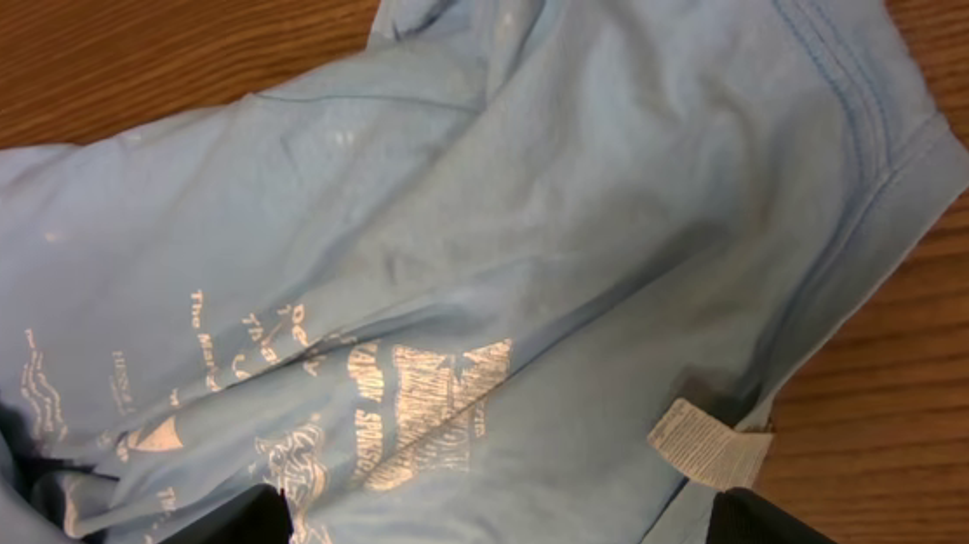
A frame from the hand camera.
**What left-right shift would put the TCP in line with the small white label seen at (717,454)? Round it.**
0.08 meters to the right.

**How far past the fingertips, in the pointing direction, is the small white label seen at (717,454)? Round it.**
Roughly 0.10 meters.

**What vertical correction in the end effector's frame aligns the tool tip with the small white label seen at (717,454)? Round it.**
0.07 meters down.

